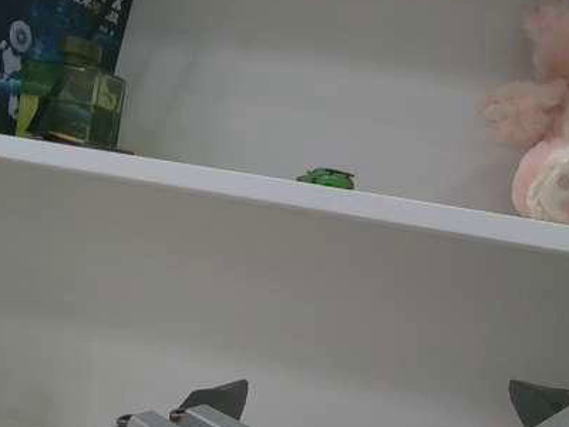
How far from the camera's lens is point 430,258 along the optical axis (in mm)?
622

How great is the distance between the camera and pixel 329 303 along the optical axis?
0.650 metres

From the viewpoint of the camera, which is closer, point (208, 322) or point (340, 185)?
point (340, 185)

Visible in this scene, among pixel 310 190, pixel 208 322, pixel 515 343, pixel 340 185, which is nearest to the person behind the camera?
pixel 310 190

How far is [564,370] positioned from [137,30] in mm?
646

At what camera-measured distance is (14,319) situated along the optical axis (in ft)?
2.501

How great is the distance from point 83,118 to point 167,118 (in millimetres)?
134

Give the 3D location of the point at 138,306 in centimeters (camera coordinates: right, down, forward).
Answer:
(-18.0, 11.7, 71.6)

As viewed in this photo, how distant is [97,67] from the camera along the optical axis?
62.4cm

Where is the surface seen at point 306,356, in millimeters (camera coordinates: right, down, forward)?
(26, 170, 654)

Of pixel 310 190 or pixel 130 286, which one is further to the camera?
pixel 130 286

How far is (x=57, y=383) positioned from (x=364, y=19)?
59.2 cm

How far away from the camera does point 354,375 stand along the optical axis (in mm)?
638

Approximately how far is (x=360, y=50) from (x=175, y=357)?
16.91 inches

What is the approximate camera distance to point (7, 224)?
0.771 meters

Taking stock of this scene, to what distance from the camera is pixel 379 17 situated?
0.651m

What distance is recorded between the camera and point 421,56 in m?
0.635

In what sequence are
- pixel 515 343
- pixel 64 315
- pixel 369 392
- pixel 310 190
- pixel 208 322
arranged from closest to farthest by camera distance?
pixel 310 190
pixel 515 343
pixel 369 392
pixel 208 322
pixel 64 315

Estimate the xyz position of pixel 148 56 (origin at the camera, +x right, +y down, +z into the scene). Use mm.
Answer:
(-164, -191, 728)

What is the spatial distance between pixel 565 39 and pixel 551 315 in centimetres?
28.6

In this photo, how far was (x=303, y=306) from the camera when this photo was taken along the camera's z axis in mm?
659

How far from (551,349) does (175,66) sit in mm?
552

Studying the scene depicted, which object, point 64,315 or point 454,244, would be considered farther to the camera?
point 64,315
